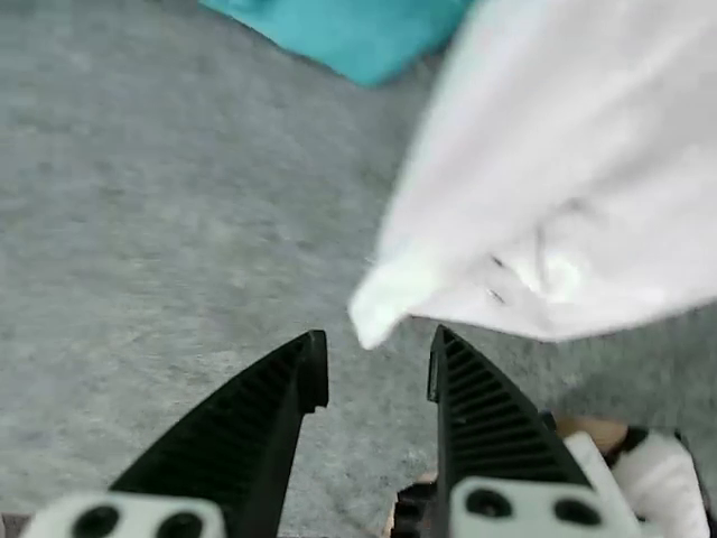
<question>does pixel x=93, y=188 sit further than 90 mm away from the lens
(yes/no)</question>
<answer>yes</answer>
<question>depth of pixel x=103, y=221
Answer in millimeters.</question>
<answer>about 195 mm</answer>
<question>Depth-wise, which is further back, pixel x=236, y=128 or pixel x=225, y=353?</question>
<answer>pixel x=225, y=353</answer>
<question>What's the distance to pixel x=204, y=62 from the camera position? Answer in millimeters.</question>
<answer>about 170 mm</answer>
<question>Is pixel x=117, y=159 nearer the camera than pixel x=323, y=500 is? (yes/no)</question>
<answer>yes</answer>
